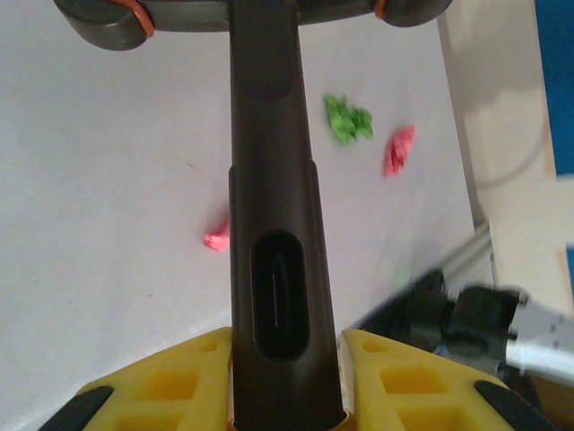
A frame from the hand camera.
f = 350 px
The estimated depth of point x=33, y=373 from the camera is 9.9 in.
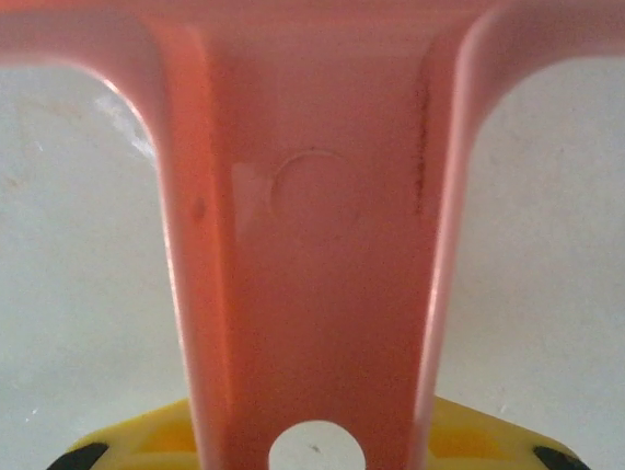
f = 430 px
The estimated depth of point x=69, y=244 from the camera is 3.8 in.
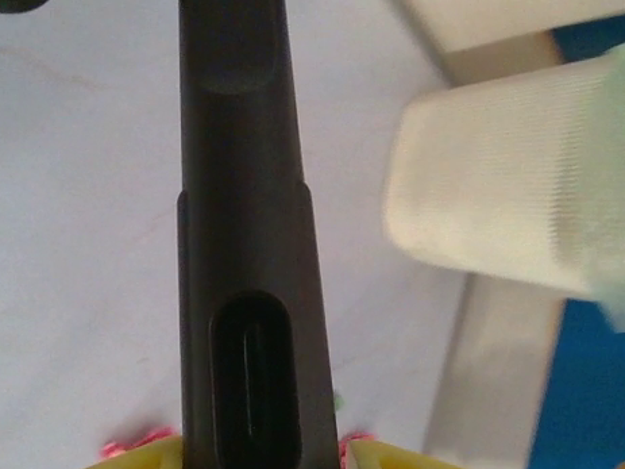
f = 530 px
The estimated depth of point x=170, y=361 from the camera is 16.9 in.
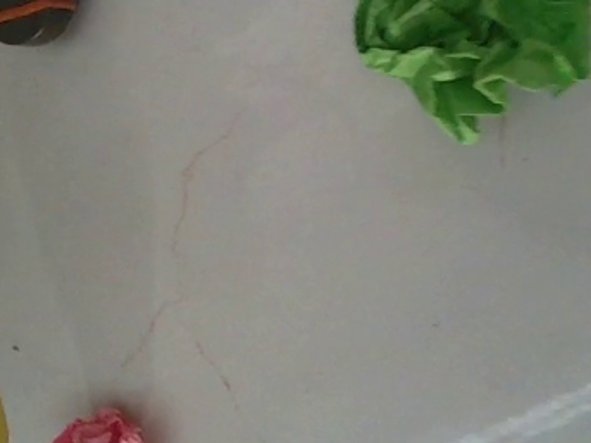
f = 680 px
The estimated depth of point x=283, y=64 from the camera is 8.2 in.
